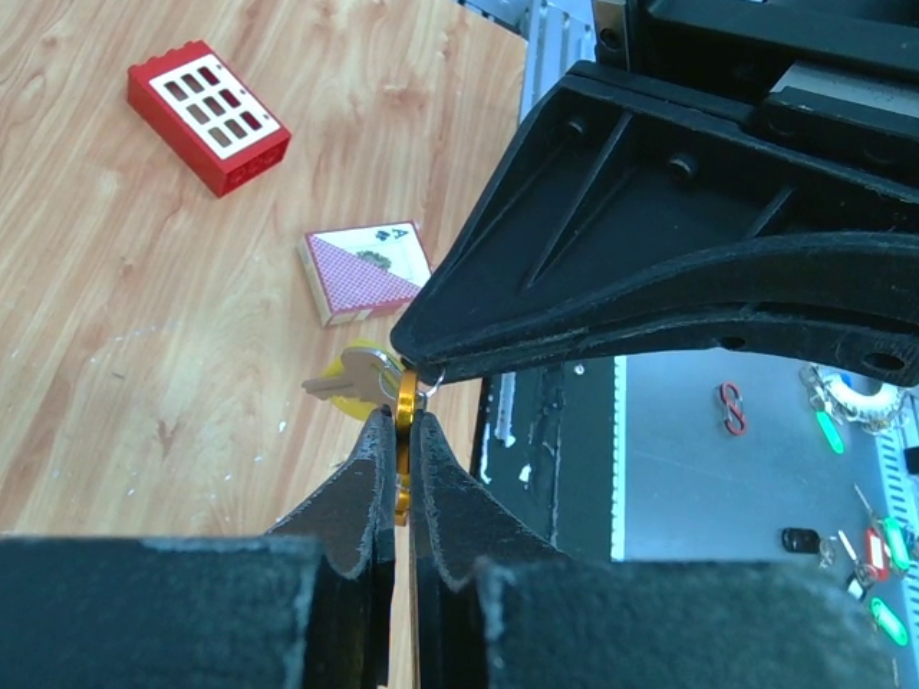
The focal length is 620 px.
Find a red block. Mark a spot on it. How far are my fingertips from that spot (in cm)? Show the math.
Where the fingertips would meet: at (404, 423), depth ~ 14.9 cm
Red block: at (190, 96), depth ~ 42.4 cm
Ahead = object depth - fingertip depth = 42.4 - 14.9 = 27.5 cm
Right of the fingertips ~ -15.0 cm
Down from the fingertips ~ -19.2 cm
Distance = sqrt(ahead**2 + right**2 + down**2) = sqrt(27.5**2 + (-15.0)**2 + (-19.2)**2) = 36.7 cm
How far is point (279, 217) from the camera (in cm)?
45.6
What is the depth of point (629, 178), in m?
0.151
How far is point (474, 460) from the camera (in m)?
0.454
